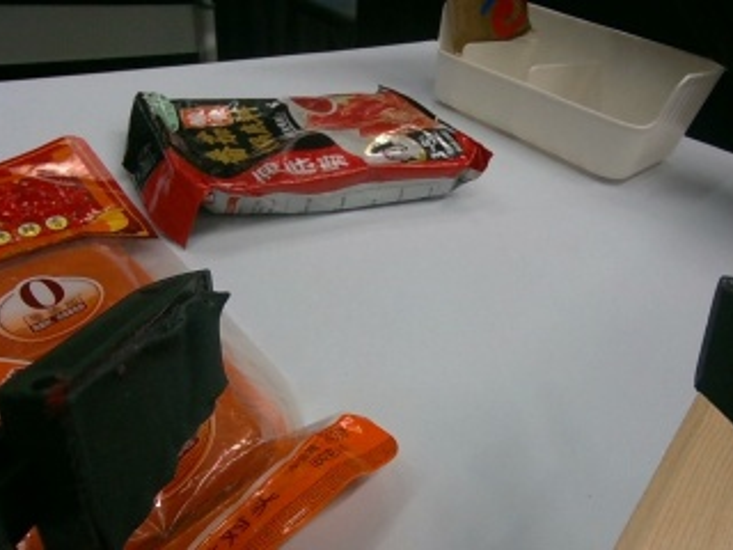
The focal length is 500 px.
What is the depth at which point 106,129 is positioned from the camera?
1.196 feet

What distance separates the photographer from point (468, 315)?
0.247 metres

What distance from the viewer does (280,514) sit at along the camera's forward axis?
0.139 meters

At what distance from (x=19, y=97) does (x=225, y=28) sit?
2.177 metres

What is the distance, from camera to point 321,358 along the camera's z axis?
0.706ft

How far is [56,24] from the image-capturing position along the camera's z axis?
1.511 m

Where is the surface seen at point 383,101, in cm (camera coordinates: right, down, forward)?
(1.3, -12.5, 36.0)

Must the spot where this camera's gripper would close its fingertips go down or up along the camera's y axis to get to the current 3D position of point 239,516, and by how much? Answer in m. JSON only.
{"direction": "down", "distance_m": 0.058}

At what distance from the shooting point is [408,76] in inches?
22.09

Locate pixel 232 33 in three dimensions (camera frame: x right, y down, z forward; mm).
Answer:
(-605, -1103, 2325)

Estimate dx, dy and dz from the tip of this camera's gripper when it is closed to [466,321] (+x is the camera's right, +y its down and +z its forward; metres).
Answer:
(0.029, 0.016, 0.131)

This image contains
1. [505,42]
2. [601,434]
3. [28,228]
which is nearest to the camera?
[601,434]

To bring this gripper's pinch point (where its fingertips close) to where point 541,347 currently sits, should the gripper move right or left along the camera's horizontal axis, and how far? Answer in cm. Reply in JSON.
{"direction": "right", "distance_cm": 6.5}

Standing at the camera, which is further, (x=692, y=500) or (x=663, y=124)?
(x=663, y=124)

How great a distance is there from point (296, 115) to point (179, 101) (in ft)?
0.261

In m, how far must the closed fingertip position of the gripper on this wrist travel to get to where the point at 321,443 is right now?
0.074

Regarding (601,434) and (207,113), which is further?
(207,113)

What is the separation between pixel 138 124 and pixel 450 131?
0.198 metres

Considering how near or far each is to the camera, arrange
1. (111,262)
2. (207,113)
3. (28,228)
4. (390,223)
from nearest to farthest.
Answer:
1. (111,262)
2. (28,228)
3. (390,223)
4. (207,113)

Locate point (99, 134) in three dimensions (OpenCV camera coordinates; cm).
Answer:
(-18.1, -9.6, 35.7)

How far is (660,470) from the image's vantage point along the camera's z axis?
186 millimetres

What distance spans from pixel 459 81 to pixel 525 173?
129 millimetres

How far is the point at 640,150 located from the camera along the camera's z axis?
14.66 inches

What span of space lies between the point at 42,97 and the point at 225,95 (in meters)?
0.133

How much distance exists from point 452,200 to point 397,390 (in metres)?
0.175

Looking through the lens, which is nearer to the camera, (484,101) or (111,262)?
(111,262)

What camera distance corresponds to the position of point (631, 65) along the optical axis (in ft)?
1.493
